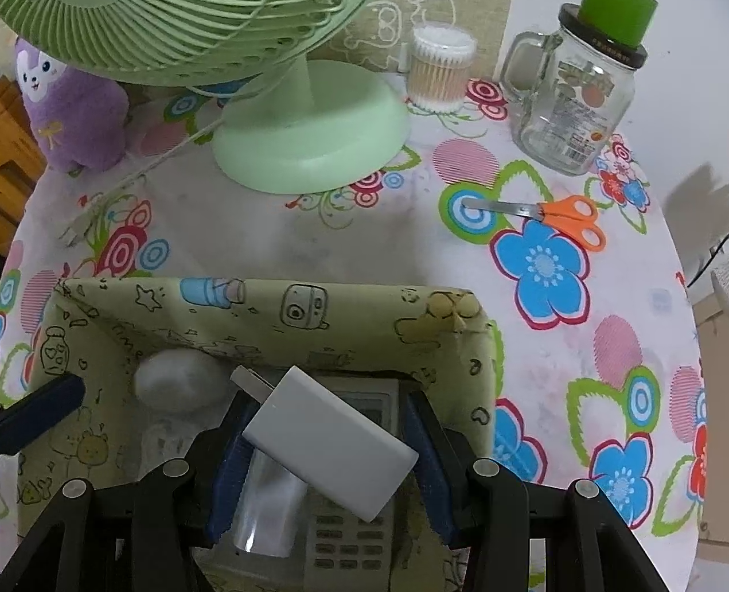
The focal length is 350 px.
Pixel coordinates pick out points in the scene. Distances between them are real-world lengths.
Query: For the log: distance between point (151,49) and point (465,466)? Roughly is fine. Tell me briefly.
Result: Somewhere around 19 centimeters.
Query: Which is closest to the camera between point (151,49) and point (533,529)? Tell me briefly.
Result: Point (533,529), I think.
Query: Could you estimate how far point (369,493) is from the camera? Roughly is fine. Tell me briefly.
Result: Looks like 9 centimeters.
Query: Compared to point (135,574), how much farther from the lens is point (197,46)? Roughly is fine. Answer in a sentence.
Result: That's about 7 centimeters.
Query: What's the distance from my viewpoint to point (465,466)? Roughly is fine. Tell me briefly.
Result: Roughly 8 centimeters.
Query: Depth of point (402,177) from the viewer? Roughly is fine. Answer in a sentence.
Result: It's about 26 centimeters away.
